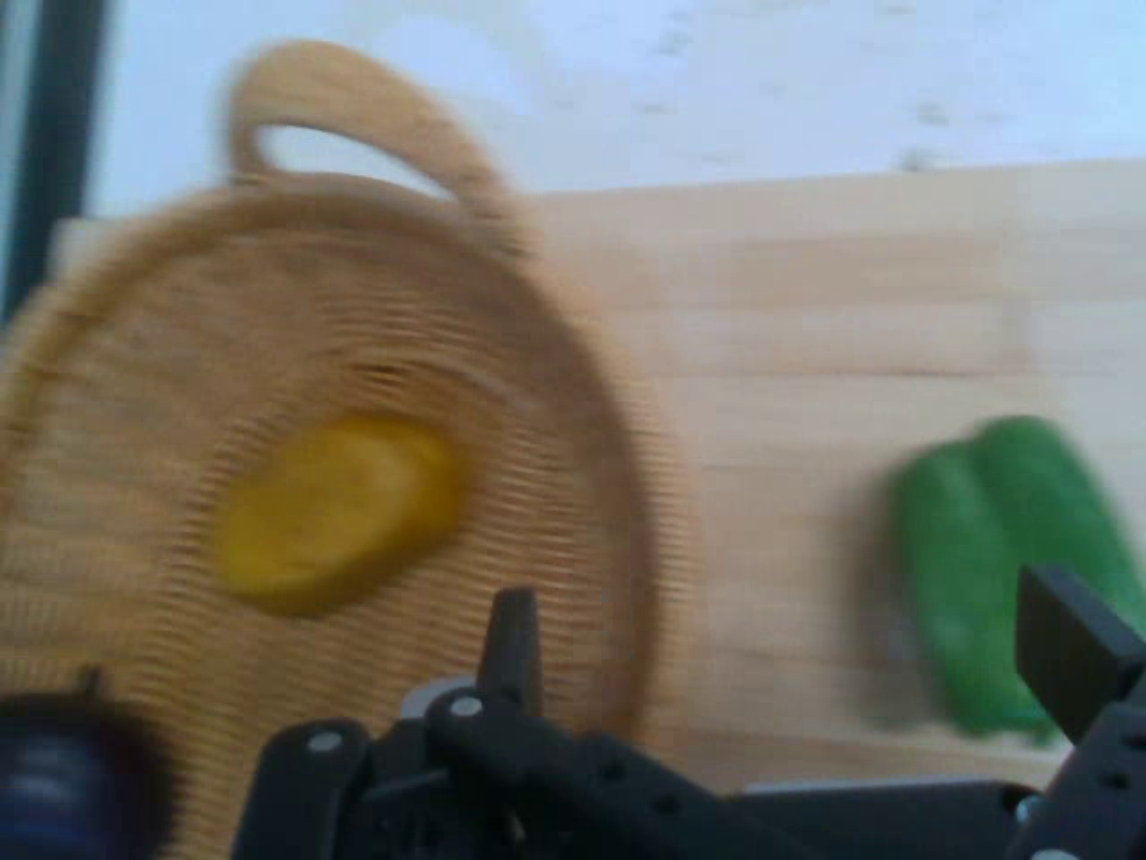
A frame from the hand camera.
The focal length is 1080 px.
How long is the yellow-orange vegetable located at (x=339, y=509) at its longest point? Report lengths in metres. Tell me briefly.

I'd say 0.088 meters.

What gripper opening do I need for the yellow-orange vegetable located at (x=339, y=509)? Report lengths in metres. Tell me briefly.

0.061 meters wide.

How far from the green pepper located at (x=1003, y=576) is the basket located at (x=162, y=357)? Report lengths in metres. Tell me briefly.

Somewhere around 0.299 meters.

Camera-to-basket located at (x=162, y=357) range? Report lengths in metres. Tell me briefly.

Roughly 0.406 meters from the viewpoint.

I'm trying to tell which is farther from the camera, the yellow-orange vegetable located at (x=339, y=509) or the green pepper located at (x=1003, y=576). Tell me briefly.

That would be the yellow-orange vegetable.

